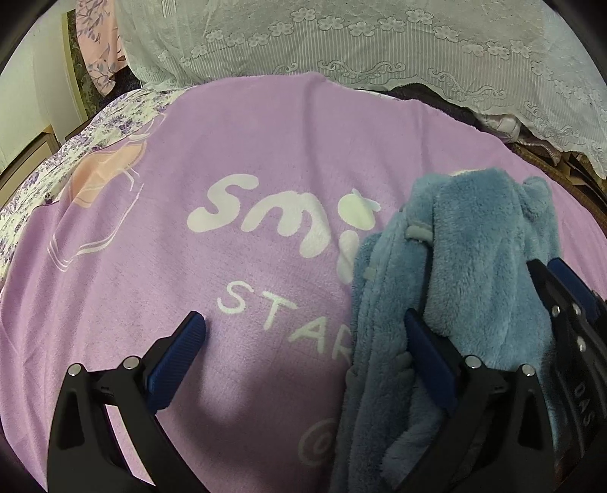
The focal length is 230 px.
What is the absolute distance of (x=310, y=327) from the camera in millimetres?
113

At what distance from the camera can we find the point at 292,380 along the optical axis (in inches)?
3.80

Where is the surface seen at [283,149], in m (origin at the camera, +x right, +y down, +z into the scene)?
(-0.017, -0.097, 0.212)

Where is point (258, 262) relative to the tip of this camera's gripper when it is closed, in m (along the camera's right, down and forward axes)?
(-0.025, -0.027, 0.007)

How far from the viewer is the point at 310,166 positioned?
0.194 m

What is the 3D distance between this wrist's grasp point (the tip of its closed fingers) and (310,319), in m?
0.016

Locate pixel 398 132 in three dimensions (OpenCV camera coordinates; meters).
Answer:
(0.115, -0.138, 0.235)

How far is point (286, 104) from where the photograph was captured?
0.267 metres

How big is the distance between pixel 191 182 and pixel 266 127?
0.110 metres

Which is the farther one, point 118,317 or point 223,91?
point 223,91

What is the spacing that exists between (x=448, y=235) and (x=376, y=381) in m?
0.071

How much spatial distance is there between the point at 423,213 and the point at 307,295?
0.074 metres

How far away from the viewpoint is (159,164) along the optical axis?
221 mm

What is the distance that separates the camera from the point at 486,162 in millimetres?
214

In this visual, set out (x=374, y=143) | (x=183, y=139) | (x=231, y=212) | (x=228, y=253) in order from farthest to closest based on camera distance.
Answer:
(x=183, y=139), (x=374, y=143), (x=231, y=212), (x=228, y=253)

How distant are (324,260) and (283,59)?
492mm

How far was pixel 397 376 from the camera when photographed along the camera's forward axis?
0.271ft

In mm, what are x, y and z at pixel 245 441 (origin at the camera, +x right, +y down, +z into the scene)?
(-25, 87, 77)

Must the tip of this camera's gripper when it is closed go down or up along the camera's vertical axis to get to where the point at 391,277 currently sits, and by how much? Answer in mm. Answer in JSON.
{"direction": "up", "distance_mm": 21}

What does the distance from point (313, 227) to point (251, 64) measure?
19.74 inches

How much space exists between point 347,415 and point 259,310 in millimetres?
70

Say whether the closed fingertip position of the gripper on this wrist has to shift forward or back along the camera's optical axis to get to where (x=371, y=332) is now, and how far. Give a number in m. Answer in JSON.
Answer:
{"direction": "back", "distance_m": 0.028}

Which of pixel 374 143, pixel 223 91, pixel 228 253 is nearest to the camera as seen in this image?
pixel 228 253

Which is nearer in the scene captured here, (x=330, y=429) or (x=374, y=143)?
(x=330, y=429)

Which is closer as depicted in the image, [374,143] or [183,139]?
[374,143]

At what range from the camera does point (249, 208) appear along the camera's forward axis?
16.7 cm

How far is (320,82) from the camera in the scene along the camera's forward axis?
314 mm
